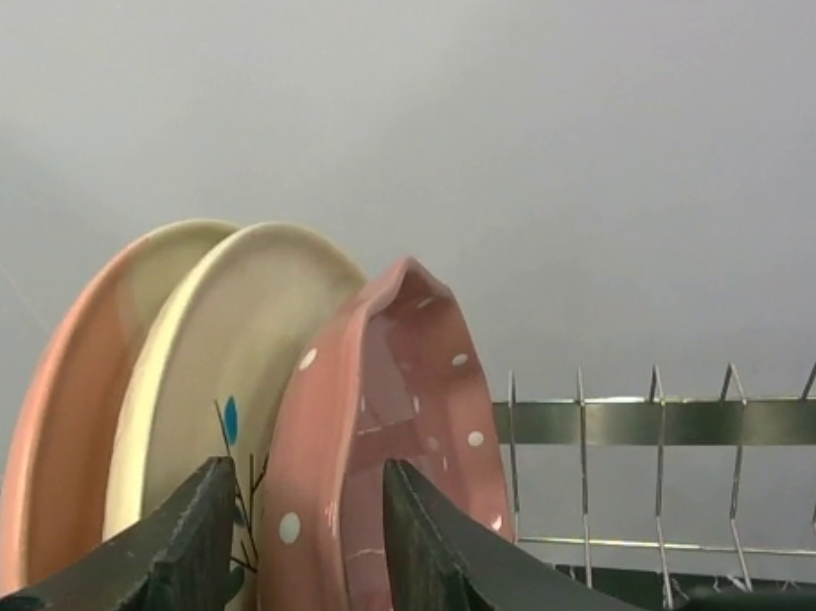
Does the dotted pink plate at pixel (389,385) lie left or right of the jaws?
right

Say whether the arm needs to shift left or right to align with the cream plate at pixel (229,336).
left

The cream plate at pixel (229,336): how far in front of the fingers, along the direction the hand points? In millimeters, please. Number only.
49

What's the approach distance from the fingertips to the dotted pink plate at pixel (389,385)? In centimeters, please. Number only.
7.0

